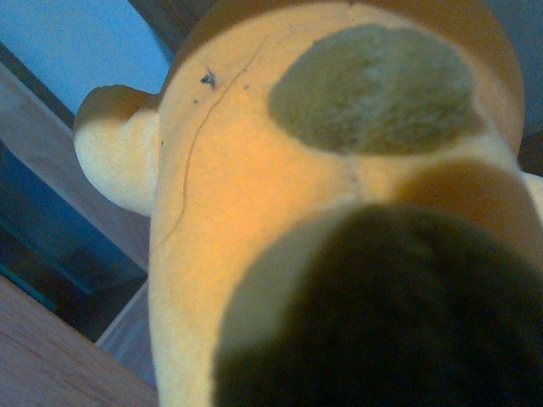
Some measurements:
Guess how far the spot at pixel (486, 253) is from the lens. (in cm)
7.6 centimetres.
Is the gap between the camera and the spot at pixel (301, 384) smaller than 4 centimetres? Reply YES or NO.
NO.
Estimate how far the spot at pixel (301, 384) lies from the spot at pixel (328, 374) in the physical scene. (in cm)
0.6 centimetres.
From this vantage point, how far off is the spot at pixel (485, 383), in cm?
6.4 centimetres.
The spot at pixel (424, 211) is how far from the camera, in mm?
80 millimetres.
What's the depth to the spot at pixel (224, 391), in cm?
7.1 centimetres.
